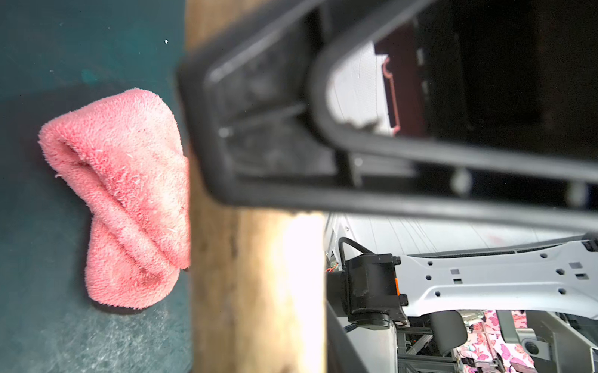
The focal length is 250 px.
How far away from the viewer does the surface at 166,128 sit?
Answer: About 18.0 centimetres from the camera.
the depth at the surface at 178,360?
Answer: The depth is 21.0 centimetres.
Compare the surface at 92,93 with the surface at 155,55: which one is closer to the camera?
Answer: The surface at 92,93 is closer to the camera.
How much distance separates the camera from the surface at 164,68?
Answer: Its depth is about 25.9 centimetres.
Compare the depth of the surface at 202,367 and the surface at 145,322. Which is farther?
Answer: That's the surface at 145,322.
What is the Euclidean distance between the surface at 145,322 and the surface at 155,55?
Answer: Best guess: 24.1 centimetres.
